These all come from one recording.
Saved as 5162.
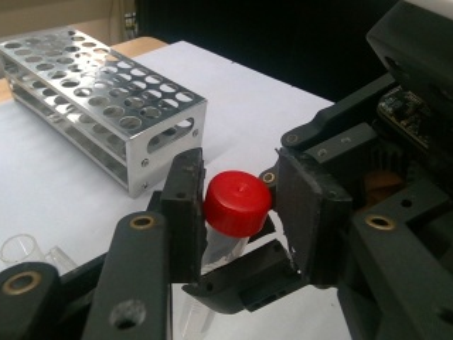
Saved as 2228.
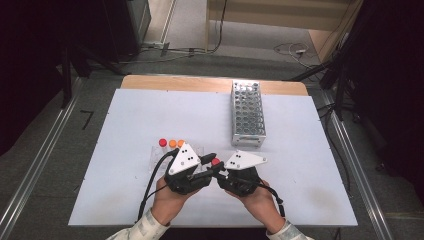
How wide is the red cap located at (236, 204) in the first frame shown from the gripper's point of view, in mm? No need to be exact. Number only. 20
